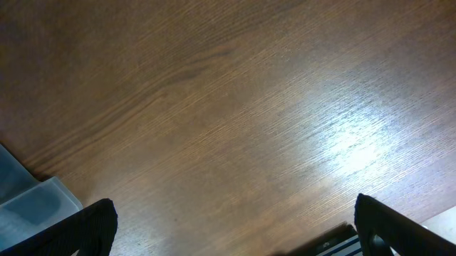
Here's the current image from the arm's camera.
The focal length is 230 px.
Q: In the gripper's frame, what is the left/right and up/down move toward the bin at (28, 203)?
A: The in-plane displacement from the gripper axis to the bin at (28, 203) amounts to 24.5 centimeters to the left and 13.2 centimeters down.
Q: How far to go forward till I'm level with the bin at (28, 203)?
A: About 14.5 centimeters along the axis.
